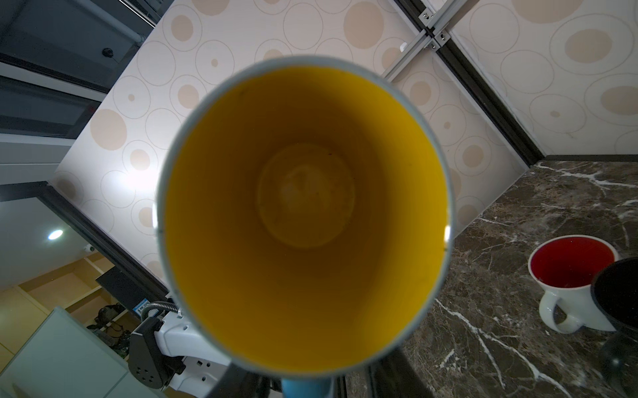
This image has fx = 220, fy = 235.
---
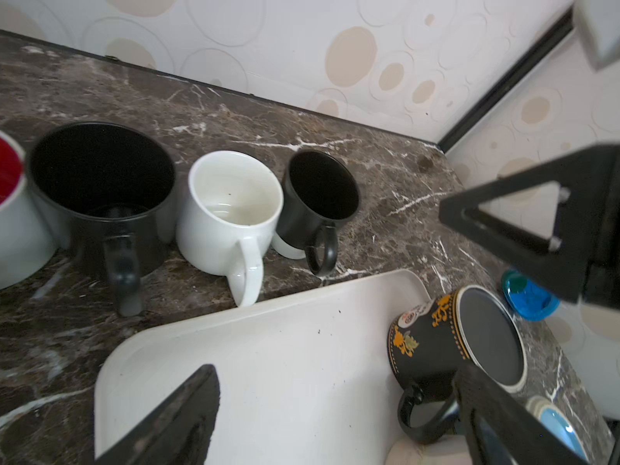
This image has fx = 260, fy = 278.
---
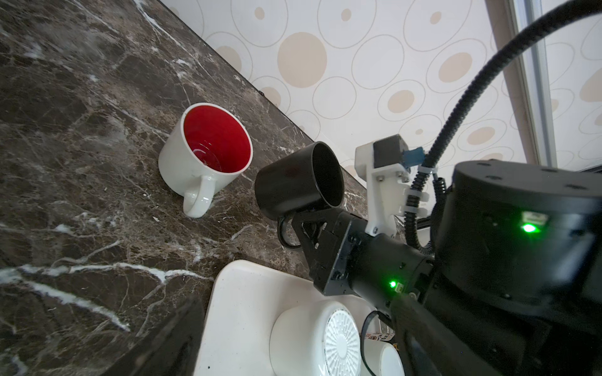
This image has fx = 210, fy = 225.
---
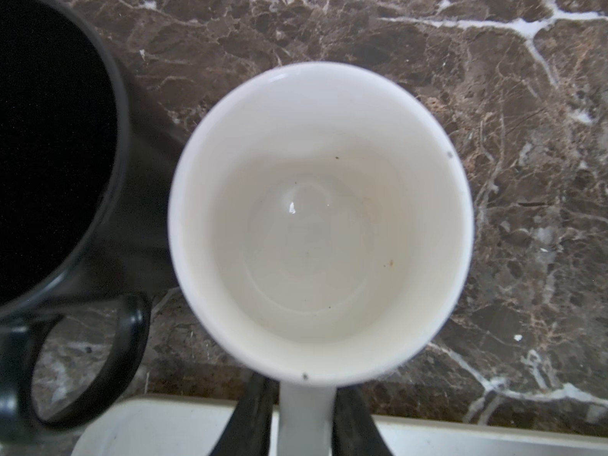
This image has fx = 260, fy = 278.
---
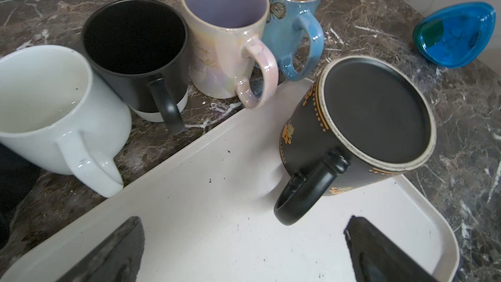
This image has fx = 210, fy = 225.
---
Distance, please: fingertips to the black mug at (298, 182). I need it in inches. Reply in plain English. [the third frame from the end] Straight-line range from the fingertips to the black mug at (298, 182): 6.1 in.
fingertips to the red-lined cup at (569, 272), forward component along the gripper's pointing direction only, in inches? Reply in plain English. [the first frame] Along where the gripper points, the separation between its tips and the red-lined cup at (569, 272) is 7.0 in.
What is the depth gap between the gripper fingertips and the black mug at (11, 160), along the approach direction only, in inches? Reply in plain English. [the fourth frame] Moving straight along its axis, the tool tip reaches the level of the black mug at (11, 160) after 1.4 in.
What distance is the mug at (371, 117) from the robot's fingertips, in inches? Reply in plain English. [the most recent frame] Distance from the claw tips to the mug at (371, 117) is estimated at 5.3 in.
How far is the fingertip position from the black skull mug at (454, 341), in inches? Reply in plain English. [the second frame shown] Measured from the fingertips, the black skull mug at (454, 341) is 7.9 in away.
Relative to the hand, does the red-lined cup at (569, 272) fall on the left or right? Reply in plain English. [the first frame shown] To reach the red-lined cup at (569, 272), the hand has to go right.
